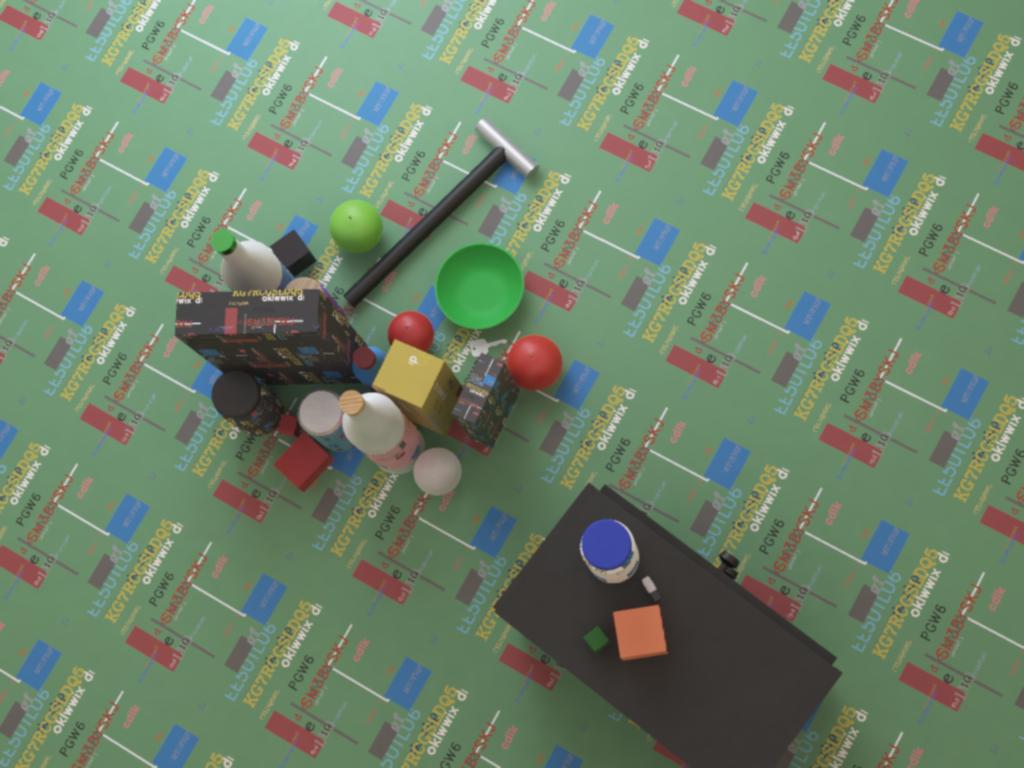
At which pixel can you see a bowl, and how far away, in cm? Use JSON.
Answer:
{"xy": [479, 285], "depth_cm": 224.9}

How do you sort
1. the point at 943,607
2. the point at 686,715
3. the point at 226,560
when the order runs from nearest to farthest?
the point at 686,715 < the point at 943,607 < the point at 226,560

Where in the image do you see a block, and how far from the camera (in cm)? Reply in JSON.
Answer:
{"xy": [293, 253], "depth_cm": 225.4}

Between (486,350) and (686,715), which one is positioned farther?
(486,350)

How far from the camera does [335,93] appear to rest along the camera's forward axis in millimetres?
2353

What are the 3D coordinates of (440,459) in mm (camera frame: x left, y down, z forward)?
(99, 104, 2136)

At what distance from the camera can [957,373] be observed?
213.6 cm

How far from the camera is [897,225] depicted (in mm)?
2195

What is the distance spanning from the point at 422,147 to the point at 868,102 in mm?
656

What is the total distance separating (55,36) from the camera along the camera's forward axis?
7.997 ft

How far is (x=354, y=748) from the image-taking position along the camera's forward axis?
6.965 feet

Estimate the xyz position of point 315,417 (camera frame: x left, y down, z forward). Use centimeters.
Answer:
(26.8, 4.6, 211.1)

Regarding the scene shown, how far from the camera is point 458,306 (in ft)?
7.357

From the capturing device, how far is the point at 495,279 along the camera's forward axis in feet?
7.376

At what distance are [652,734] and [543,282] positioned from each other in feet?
2.334

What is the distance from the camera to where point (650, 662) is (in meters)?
1.837

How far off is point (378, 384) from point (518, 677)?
0.447 meters

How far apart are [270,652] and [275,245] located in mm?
585

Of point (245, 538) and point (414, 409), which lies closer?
point (414, 409)
